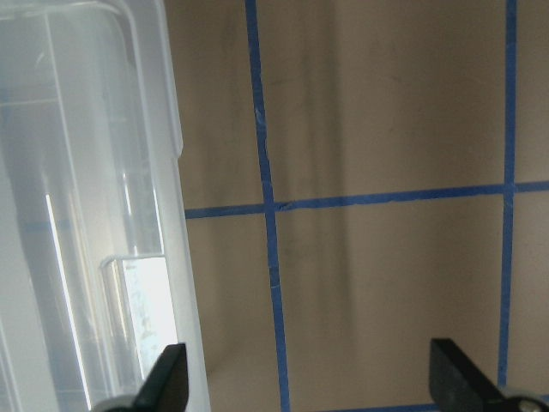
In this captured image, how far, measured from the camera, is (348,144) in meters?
0.389

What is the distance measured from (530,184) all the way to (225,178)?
0.993 feet

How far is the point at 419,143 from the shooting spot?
388mm

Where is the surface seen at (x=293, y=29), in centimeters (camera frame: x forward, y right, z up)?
(36.9, 1.6, 16.3)

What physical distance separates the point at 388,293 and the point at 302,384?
13.8 cm

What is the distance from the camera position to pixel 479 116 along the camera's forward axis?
38.3cm

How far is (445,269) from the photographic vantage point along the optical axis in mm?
411

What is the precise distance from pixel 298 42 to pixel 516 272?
0.320 metres

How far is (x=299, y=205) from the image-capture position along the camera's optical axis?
400mm

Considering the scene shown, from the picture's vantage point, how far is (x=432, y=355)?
14.2 cm

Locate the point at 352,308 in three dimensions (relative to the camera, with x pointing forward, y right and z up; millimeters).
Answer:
(420, 80, -108)

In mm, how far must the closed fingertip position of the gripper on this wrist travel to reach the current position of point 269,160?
254

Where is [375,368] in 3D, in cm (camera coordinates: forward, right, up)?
(43.3, 10.7, -17.6)

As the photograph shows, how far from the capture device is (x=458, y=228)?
1.323 feet

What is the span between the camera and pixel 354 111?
0.383m

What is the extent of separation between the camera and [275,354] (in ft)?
1.411

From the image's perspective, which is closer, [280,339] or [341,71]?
[341,71]

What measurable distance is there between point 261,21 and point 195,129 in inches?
4.62

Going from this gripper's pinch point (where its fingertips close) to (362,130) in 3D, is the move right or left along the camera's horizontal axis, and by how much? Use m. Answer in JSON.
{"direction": "right", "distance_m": 0.072}

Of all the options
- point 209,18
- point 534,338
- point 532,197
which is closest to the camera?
point 209,18

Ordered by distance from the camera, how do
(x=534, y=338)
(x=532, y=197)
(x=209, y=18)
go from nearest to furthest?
(x=209, y=18), (x=532, y=197), (x=534, y=338)

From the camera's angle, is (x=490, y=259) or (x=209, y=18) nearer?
(x=209, y=18)

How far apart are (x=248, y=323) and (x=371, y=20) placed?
323 millimetres

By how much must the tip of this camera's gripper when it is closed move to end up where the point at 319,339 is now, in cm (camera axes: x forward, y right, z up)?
(26.6, 3.4, -8.5)

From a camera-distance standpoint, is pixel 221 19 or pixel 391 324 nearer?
pixel 221 19

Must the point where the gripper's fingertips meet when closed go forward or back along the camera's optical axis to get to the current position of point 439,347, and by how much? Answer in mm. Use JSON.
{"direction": "back", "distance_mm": 23}

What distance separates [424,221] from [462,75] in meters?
0.144
